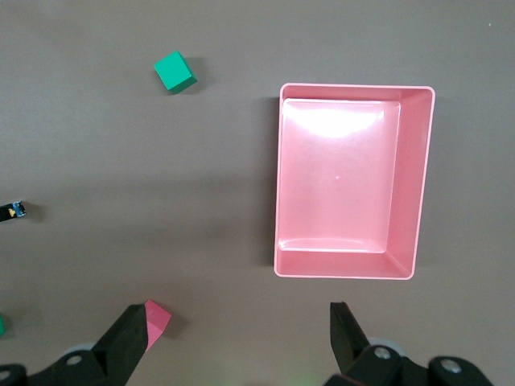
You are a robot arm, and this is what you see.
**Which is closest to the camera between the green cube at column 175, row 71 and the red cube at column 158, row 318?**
The green cube.

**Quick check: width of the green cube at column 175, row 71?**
About 5.3 cm.

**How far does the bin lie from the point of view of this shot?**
About 51.0 cm.

